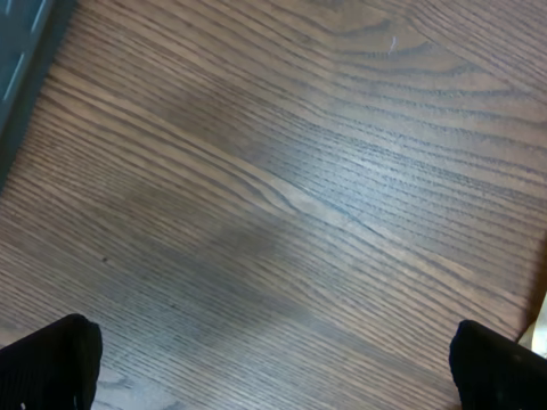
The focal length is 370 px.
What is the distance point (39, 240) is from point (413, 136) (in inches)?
9.84

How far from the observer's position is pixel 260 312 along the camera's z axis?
0.798ft

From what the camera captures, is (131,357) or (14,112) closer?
(14,112)

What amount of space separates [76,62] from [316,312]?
221mm

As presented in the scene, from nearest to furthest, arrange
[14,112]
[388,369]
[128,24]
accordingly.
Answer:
[14,112] < [128,24] < [388,369]

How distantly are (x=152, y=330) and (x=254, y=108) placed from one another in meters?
0.159

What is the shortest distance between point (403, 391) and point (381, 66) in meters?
0.218

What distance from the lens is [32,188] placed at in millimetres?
231

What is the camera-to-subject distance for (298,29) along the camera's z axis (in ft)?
0.766

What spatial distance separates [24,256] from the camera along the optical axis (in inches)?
9.21

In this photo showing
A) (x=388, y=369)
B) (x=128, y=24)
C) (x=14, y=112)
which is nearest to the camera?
(x=14, y=112)

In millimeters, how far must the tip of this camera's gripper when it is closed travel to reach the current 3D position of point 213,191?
153

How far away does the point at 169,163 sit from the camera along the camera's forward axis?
0.235 metres

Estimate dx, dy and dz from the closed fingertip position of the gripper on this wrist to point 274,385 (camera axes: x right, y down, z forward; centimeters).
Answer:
(0.2, 8.7, 15.2)

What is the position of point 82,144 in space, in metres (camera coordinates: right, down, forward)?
(-0.120, -0.038, 0.231)

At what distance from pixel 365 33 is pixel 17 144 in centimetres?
22.7

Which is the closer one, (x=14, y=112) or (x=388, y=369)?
(x=14, y=112)

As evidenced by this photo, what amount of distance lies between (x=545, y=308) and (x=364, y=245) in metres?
0.134

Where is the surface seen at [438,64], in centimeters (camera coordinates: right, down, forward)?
(10.7, -9.1, 23.9)

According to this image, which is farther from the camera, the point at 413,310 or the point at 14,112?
the point at 413,310

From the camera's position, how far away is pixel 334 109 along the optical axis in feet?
0.780

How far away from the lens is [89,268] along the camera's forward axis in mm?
236

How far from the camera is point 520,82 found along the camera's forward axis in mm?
242

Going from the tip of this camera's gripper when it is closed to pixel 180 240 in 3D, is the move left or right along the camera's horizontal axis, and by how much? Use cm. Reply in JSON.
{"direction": "left", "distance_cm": 5.8}

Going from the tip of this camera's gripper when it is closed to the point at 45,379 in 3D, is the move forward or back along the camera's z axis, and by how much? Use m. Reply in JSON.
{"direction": "back", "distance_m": 0.018}

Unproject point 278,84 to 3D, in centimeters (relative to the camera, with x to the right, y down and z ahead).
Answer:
(0.3, -7.6, 23.5)

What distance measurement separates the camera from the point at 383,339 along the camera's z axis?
24.8cm
